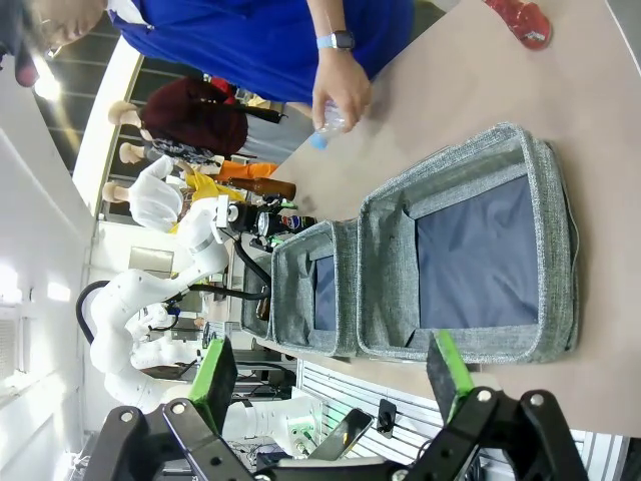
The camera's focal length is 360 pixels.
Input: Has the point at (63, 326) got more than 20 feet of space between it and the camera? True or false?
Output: False
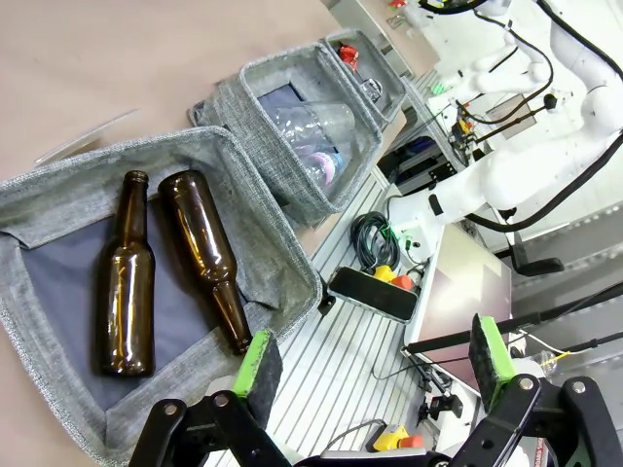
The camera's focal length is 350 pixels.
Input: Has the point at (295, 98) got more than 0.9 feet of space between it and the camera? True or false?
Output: True
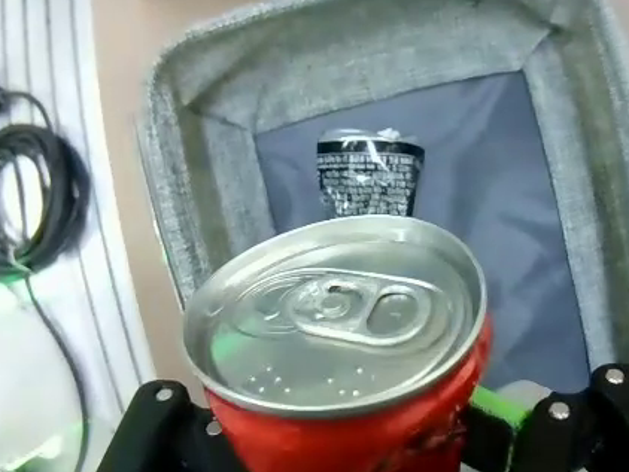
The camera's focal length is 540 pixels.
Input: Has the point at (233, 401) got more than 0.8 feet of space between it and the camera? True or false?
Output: False
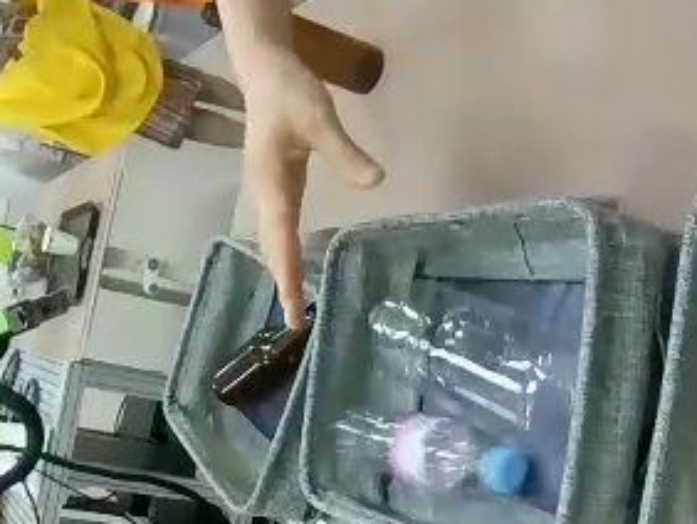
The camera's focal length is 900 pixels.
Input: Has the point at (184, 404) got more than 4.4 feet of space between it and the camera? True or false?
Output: False
